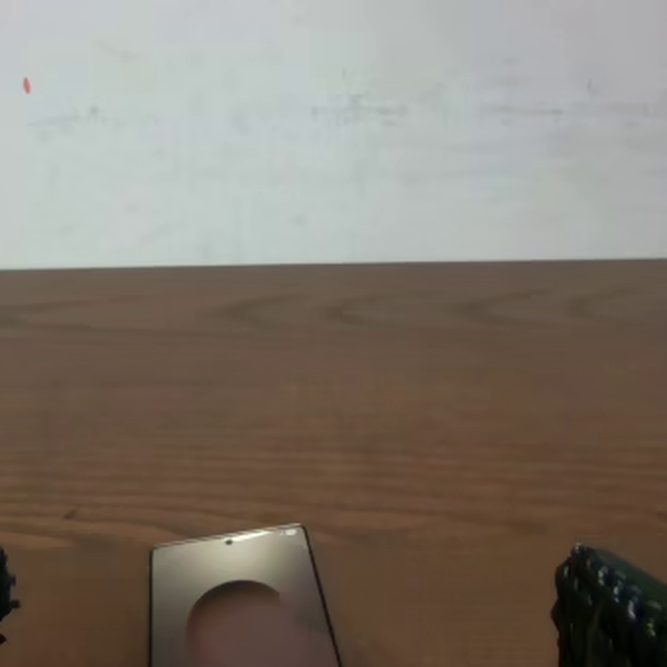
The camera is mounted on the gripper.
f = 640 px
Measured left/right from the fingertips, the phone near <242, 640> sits 0.7 in left.
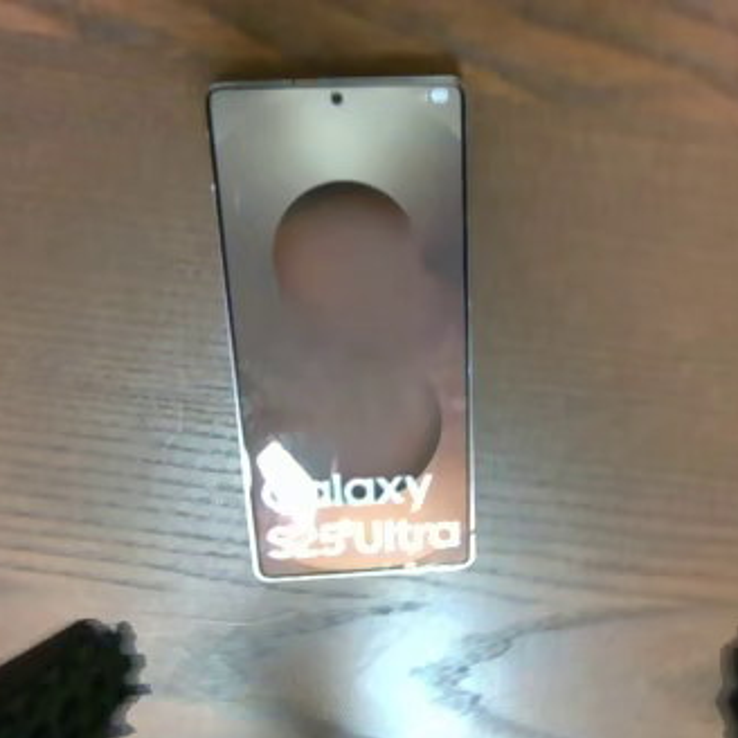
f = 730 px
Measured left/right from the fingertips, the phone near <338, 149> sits 1.1 in left.
